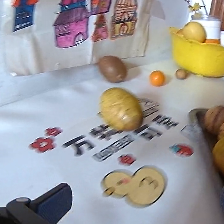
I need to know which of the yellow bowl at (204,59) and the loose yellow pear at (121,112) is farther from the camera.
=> the yellow bowl
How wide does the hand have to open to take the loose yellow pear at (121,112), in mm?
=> 58 mm
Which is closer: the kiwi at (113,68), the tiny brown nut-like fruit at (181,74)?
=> the kiwi
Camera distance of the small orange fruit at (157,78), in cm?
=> 48.3 cm
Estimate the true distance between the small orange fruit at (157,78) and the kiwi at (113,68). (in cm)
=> 9.6 cm
